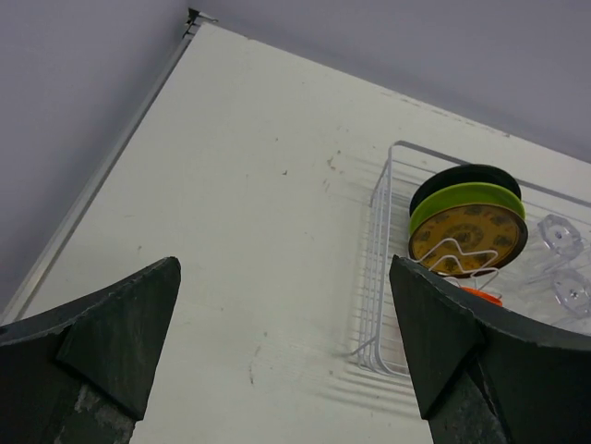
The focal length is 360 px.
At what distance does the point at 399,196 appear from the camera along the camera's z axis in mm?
595

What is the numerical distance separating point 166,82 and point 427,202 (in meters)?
0.456

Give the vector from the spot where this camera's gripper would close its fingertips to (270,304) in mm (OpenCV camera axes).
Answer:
(-32, 77, 312)

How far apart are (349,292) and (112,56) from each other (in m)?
0.465

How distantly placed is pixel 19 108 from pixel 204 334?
1.009ft

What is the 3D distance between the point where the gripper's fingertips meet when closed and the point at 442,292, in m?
0.066

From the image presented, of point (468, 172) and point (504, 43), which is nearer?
point (468, 172)

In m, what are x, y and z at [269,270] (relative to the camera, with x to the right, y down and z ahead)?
(-0.043, 0.061, 0.482)

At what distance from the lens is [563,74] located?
2.121ft

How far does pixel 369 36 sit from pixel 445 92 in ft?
0.639

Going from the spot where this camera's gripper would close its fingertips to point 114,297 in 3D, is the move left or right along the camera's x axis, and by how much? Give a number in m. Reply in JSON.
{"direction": "left", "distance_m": 0.045}

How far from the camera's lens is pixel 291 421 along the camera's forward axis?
0.404 meters

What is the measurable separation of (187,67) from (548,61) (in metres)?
0.637

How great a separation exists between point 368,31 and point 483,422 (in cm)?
71.1

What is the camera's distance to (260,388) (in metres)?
0.412

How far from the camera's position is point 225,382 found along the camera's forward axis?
1.335 ft

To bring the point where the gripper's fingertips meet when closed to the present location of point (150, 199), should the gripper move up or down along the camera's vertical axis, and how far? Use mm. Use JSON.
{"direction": "up", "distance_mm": 59}

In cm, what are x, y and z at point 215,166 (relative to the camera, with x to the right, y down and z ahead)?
(-12.8, -8.6, 53.8)

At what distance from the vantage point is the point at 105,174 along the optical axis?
0.500m

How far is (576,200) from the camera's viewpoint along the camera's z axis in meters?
0.687

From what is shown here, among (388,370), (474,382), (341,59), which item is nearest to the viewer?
(474,382)

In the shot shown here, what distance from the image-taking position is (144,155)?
1.698ft

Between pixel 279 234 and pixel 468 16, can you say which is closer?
pixel 279 234

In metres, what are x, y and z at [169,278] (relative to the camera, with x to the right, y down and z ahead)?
(-0.052, 0.021, 0.142)

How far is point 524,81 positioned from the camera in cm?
67.4

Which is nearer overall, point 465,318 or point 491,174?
point 465,318

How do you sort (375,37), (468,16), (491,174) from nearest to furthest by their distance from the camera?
(491,174) → (468,16) → (375,37)
